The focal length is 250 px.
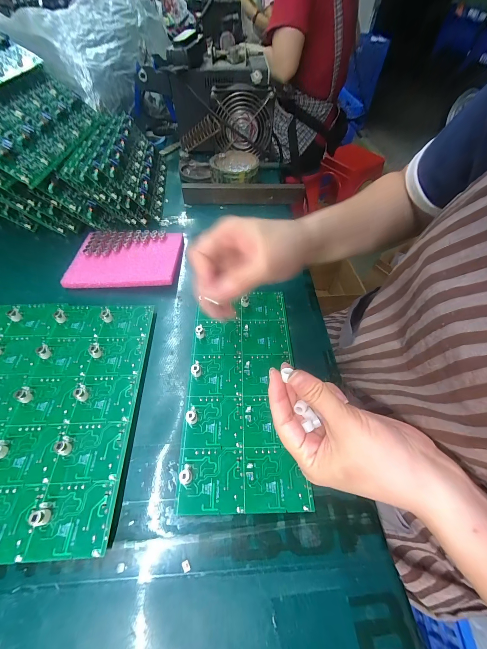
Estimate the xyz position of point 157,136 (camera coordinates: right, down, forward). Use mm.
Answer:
(-199, -436, 589)

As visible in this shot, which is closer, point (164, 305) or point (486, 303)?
point (486, 303)

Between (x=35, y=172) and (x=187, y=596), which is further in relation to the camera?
(x=35, y=172)

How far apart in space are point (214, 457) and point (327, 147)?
1193 millimetres

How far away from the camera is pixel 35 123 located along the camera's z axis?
34.3 centimetres

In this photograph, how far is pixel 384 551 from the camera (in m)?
0.191

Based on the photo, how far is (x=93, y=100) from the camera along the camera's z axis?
0.458m

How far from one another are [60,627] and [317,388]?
228 mm

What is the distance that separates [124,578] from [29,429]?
0.143m

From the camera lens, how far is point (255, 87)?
1.509 ft

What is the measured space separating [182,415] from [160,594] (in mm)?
118

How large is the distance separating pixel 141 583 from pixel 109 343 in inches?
7.98

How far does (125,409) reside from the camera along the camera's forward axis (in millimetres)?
237

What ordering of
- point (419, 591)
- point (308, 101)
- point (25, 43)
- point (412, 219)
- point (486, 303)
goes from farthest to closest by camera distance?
point (308, 101), point (25, 43), point (412, 219), point (419, 591), point (486, 303)

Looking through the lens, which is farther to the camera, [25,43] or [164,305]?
[25,43]

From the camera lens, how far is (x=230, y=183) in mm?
445

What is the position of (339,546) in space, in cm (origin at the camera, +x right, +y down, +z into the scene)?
(7.2, 16.6, 19.0)

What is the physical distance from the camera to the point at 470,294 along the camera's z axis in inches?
6.87

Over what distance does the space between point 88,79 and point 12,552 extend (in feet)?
2.223

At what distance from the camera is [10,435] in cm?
21.9

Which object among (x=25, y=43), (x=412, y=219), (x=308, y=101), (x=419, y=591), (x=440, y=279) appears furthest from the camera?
(x=308, y=101)

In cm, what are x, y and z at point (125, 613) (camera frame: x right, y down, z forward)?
(-7.7, 19.0, 16.7)

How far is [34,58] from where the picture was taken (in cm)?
35.5
